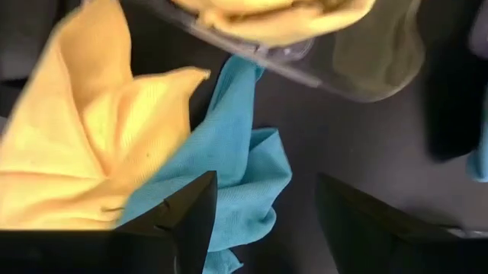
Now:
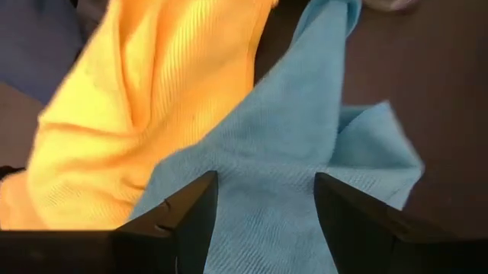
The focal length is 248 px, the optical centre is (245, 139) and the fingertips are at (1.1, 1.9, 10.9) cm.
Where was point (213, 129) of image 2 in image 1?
[167, 162]
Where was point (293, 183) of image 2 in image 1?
[226, 199]
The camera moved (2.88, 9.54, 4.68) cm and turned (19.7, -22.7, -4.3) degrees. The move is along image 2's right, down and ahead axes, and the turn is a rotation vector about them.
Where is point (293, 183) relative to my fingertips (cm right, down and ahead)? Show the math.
Match in image 1: (226, 199)
Lens distortion: small
With the camera's turn undone = (226, 199) rotated by (-19.7, 22.7, 4.3) degrees = (324, 311)
Parallax in y = 311 - 183 = 128 px
Pixels from centre = 311 - 139 = 172 px
Depth = (focal length × move down - pixels from centre × move ahead) / parallax = (248 × 9.54 - 172 × 4.68) / 128 = (2365.92 - 804.96) / 128 = 1560.96 / 128 = 12.2 cm
Right of the camera = (x - centre x) × depth / focal length = (293 - 245) × 12.2 / 248 = 2.4 cm
Down from the camera = (y - centre y) × depth / focal length = (183 - 139) × 12.2 / 248 = 2.2 cm
From the fingertips = (right, down, depth) - fingertips = (2.4, 2.2, 12.2) - (1.1, 1.9, 10.9) = (1.3, 0.3, 1.3) cm
Between the fingers? maybe
